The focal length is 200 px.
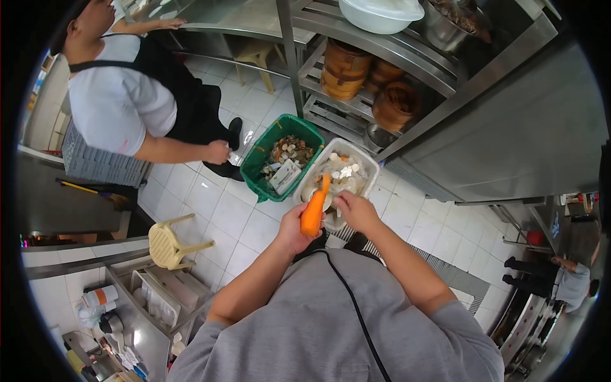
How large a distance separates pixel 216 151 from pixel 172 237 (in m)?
0.765

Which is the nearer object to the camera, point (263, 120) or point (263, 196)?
point (263, 196)

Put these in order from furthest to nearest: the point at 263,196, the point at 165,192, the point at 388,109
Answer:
the point at 165,192, the point at 263,196, the point at 388,109

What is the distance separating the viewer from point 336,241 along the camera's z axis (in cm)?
140.6

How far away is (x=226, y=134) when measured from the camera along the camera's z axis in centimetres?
144.2

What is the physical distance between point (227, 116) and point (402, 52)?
1560 millimetres

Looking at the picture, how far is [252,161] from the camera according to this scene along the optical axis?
966 millimetres

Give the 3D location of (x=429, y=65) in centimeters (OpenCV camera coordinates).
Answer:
(26.4, -28.5, 33.1)

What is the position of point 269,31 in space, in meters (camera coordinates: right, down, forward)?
(-0.198, -0.671, 0.622)

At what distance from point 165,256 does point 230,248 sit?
21.92 inches

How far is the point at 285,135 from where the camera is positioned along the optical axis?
3.596ft

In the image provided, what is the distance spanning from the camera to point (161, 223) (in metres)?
1.034

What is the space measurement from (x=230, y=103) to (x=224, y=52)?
56.7 centimetres

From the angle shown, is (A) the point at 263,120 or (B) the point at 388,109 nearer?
(B) the point at 388,109

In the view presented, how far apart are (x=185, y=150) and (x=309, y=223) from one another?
53.4 cm

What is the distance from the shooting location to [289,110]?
5.260 feet

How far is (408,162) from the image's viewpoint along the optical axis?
96.2 cm

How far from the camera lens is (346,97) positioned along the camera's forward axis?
63.4cm

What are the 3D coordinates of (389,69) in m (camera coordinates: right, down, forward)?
(0.238, -0.384, 0.516)

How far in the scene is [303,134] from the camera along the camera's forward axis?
3.705ft

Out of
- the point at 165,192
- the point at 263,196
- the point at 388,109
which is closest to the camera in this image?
the point at 388,109

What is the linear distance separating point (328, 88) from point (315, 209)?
0.417 meters

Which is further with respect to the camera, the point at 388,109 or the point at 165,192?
the point at 165,192
